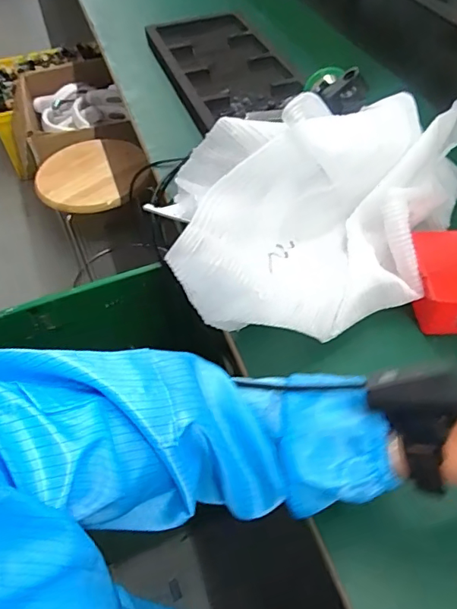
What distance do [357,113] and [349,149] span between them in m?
0.048

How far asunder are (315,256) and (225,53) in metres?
0.658

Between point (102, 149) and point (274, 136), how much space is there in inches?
37.30

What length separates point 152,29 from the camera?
3.284ft

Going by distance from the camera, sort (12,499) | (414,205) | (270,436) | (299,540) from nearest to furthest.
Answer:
(12,499) → (270,436) → (414,205) → (299,540)

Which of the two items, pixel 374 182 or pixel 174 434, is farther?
pixel 374 182

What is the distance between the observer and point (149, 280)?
85.2 cm

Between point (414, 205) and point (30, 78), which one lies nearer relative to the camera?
point (414, 205)

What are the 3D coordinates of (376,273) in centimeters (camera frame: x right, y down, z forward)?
(16.4, -3.4, 53.1)

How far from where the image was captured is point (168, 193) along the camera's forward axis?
73.3cm

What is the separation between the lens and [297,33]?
3.509ft

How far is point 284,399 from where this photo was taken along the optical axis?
360mm

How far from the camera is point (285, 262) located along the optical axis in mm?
529

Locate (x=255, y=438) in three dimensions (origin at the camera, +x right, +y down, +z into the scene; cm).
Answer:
(2.0, 9.6, 35.2)

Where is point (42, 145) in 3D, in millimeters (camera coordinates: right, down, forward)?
(-546, -470, 1473)

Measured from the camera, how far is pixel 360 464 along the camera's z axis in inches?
13.17

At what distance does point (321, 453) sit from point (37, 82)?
5.878 feet

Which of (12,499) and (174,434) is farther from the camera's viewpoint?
(174,434)

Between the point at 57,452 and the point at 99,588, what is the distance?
0.287 feet

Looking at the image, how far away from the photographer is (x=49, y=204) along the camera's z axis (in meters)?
1.212

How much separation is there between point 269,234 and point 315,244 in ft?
0.186

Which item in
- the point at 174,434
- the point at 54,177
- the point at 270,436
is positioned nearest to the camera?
the point at 174,434

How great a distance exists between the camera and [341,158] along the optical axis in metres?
0.546
